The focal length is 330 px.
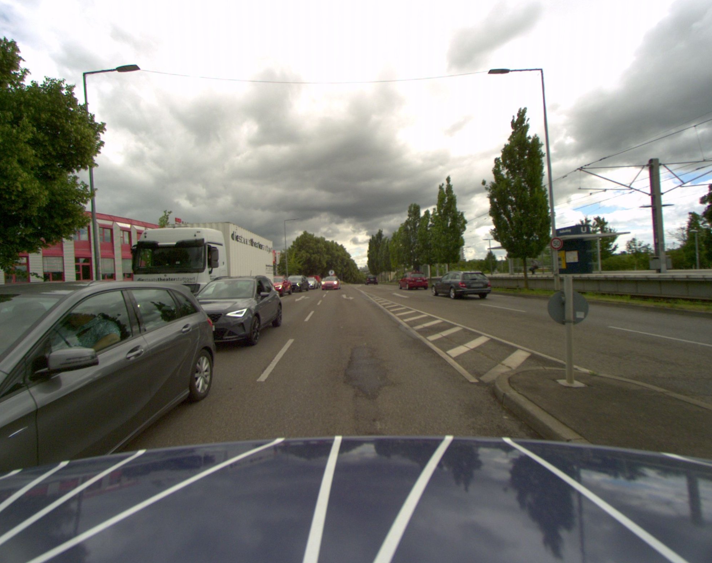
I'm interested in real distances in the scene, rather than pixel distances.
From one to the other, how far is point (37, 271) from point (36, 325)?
3106 cm

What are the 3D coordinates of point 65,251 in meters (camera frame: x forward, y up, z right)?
(25.49, 2.41, -23.82)

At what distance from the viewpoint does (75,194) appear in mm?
11979

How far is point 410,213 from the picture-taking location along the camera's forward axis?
1623 inches

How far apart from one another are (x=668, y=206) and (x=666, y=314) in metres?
13.1

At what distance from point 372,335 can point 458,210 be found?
79.7 feet

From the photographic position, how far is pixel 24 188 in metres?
8.26

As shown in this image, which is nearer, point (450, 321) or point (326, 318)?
point (450, 321)

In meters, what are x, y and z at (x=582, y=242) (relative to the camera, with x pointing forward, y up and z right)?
(24.43, 2.82, 16.18)

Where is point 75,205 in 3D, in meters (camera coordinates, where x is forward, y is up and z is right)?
(11.94, 2.90, -10.80)

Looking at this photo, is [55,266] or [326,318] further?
[55,266]

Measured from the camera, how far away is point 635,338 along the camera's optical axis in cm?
750

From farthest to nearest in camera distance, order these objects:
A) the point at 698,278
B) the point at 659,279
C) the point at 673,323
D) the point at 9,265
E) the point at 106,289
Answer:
the point at 106,289 > the point at 659,279 > the point at 698,278 > the point at 9,265 > the point at 673,323

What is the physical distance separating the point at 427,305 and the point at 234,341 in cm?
1071

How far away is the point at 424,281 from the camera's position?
2682 centimetres

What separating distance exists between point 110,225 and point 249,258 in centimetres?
2327

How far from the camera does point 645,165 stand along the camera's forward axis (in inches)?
745

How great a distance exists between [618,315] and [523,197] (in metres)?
9.47

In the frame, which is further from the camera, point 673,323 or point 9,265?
point 9,265

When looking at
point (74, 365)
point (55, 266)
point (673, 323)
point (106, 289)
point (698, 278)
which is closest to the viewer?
point (74, 365)

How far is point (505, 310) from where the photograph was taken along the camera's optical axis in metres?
12.5

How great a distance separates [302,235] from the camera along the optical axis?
68436 mm

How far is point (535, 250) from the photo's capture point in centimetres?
1823
